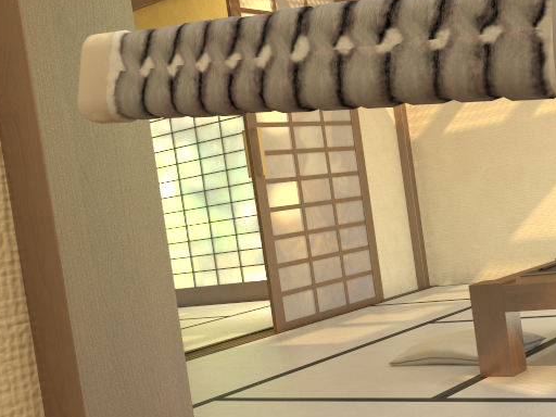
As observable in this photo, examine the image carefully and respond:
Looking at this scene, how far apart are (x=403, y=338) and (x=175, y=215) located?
471 centimetres

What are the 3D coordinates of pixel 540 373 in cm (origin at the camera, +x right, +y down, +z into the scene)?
(96, 61, 355)

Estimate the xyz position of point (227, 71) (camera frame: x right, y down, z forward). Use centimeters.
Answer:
(-2, -5, 39)

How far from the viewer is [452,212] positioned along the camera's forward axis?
7614 mm

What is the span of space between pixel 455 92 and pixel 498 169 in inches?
284

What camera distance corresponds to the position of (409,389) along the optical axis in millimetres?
3580

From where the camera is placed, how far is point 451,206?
300 inches

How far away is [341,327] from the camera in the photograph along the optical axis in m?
5.80

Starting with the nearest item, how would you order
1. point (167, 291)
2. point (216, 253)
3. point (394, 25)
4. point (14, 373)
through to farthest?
point (394, 25), point (14, 373), point (167, 291), point (216, 253)

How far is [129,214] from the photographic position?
1231 millimetres

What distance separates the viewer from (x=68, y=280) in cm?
114

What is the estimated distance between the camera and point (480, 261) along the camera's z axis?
7501 mm

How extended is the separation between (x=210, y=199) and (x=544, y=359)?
219 inches

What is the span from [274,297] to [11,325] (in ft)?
16.1

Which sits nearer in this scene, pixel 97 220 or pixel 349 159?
pixel 97 220

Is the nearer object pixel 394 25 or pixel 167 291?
pixel 394 25

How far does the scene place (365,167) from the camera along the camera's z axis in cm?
709

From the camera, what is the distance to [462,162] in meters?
7.54

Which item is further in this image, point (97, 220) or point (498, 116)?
point (498, 116)

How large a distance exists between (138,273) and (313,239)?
17.3 ft

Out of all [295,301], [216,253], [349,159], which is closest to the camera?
[295,301]

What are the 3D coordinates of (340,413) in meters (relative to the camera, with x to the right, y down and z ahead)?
(0.22, 0.71, 3.32)

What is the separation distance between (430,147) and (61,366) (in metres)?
6.74
